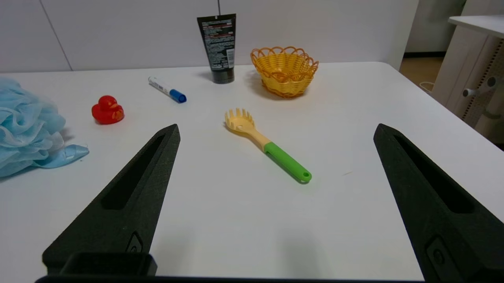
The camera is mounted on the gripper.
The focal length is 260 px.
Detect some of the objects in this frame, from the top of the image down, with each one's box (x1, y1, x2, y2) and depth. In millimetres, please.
1. black cosmetic tube: [197, 14, 236, 84]; 496 mm
2. yellow wicker basket: [250, 46, 319, 98]; 525 mm
3. blue marker: [148, 77, 187, 103]; 471 mm
4. red rubber duck: [92, 96, 124, 124]; 407 mm

